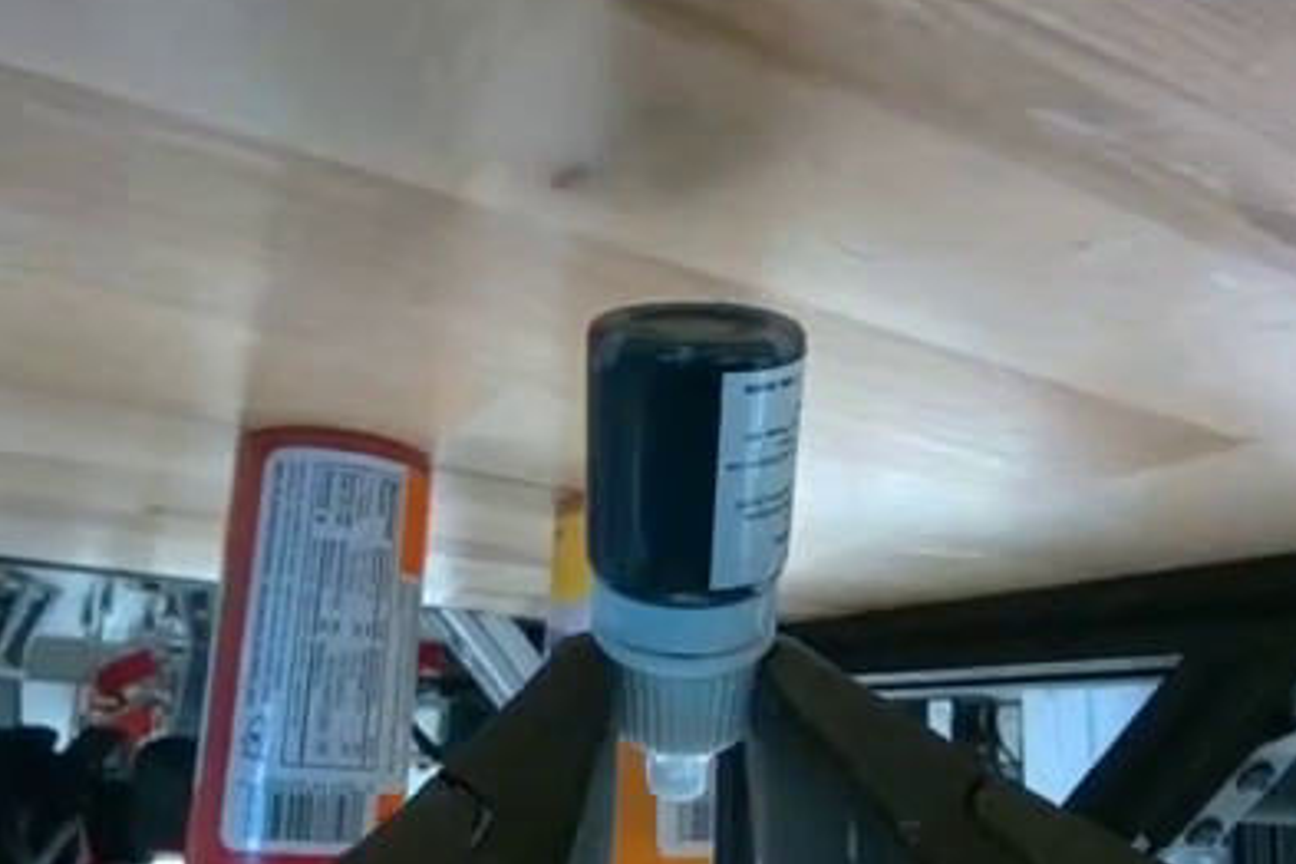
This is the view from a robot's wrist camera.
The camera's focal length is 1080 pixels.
Query: After applying np.flipud to the image, which would appear higher, the small bottle at x=694, y=364 or the red-labelled bottle at x=308, y=737?
Result: the red-labelled bottle
Query: To crop away whatever lies beyond the small bottle at x=694, y=364, on the side opposite the red-labelled bottle at x=308, y=737, which edge of the image would you trim, right or left?
Result: right
Query: In a horizontally flipped copy of this photo, which side of the red-labelled bottle at x=308, y=737 would the small bottle at x=694, y=364 be on: right or left?
Result: left
